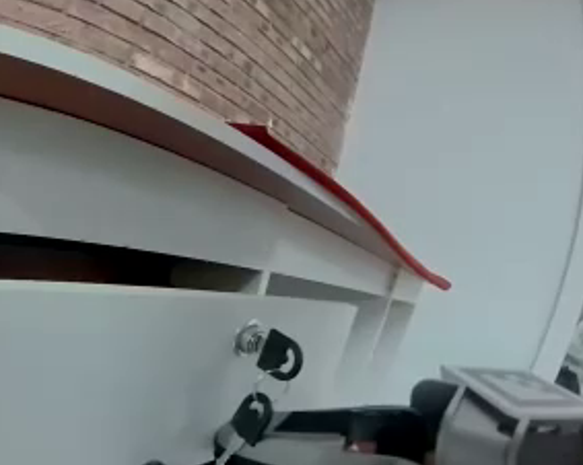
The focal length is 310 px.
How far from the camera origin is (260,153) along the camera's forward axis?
0.224 meters

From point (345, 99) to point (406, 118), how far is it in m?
0.301

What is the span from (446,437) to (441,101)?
158.8cm

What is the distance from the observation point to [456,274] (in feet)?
3.938

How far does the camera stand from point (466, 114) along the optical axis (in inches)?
52.22

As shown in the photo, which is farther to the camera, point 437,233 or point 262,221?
point 437,233

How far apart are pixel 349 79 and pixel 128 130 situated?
1.590 m

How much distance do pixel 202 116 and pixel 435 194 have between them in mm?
1312

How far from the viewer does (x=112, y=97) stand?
0.144 meters

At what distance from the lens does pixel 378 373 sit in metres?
1.004

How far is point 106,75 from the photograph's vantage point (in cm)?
13.3

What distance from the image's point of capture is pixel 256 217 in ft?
1.052

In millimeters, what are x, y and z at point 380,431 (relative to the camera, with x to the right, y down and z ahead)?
(46, 91, 128)

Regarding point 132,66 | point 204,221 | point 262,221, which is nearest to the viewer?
point 204,221

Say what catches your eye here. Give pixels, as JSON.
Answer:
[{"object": "lock", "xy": [266, 352]}]

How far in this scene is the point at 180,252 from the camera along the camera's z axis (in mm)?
251

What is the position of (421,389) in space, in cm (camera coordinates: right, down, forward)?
(6.4, 7.0, 13.2)

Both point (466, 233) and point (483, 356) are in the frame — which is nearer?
point (483, 356)
